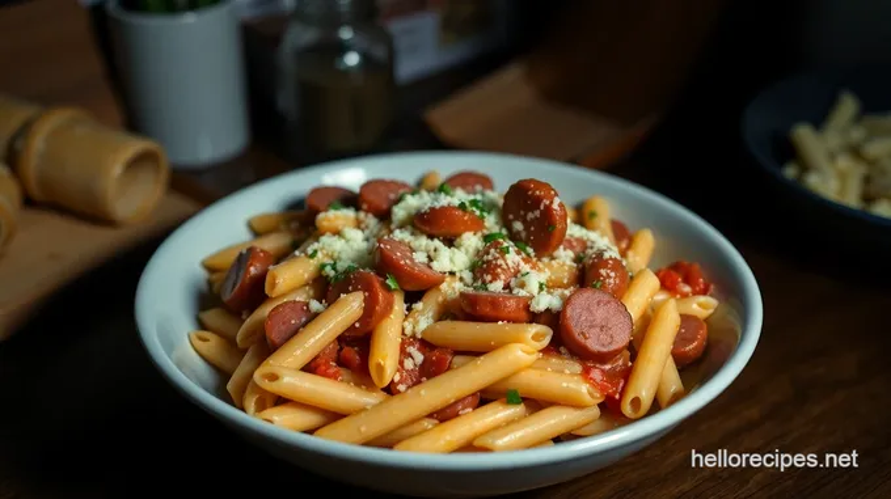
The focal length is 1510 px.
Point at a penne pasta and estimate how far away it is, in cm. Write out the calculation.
Pixel: (430, 394)
Edges: (320, 436), (532, 350)
Span in the image = √((532 - 320)² + (436 - 350)²) = 229 px
Actual span ≈ 7.5 cm
Distance = focal length · actual span / span in the image = 1510 · 7.5 / 229 = 49.5 cm
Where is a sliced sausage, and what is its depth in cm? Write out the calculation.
Pixel: (595, 325)
Edges: (569, 297), (620, 352)
Span in the image = √((620 - 569)² + (352 - 297)²) = 75 px
Actual span ≈ 2.5 cm
Distance = focal length · actual span / span in the image = 1510 · 2.5 / 75 = 50.3 cm
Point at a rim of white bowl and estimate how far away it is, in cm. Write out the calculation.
Pixel: (465, 460)
Edges: (146, 345), (754, 345)
Span in the image = 754 - 146 = 608 px
Actual span ≈ 19.0 cm
Distance = focal length · actual span / span in the image = 1510 · 19.0 / 608 = 47.2 cm
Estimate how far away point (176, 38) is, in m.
0.718
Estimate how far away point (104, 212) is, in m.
0.661
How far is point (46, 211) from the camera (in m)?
0.685
